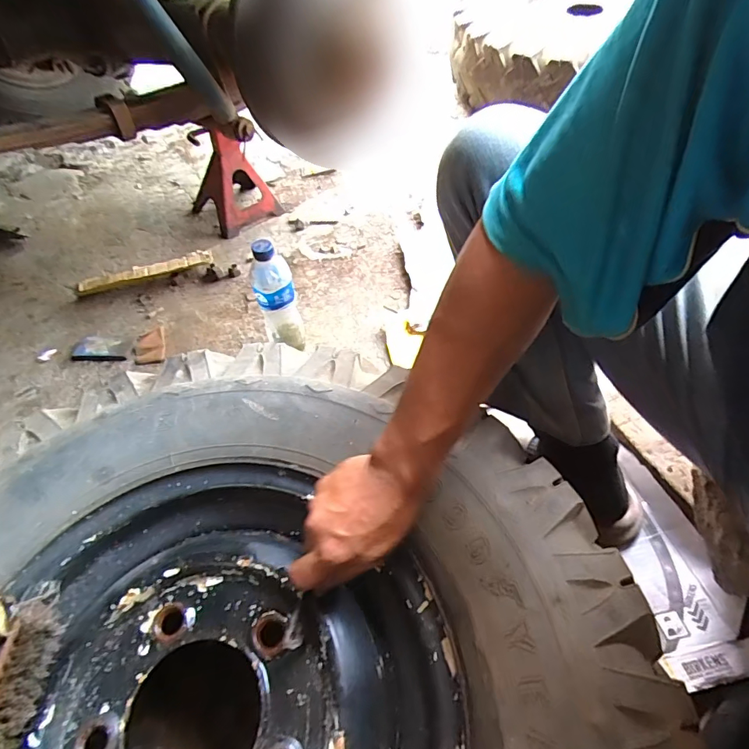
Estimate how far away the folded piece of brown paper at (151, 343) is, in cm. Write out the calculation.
Endpoints: (159, 325), (159, 363)
Physical size ~ 7.0 cm
Size in the image = 363 - 325 = 38 px
Focal length ~ 460 px
Depth = focal length * physical size / size in the image = 460 * 7.0 / 38 = 84.7 cm
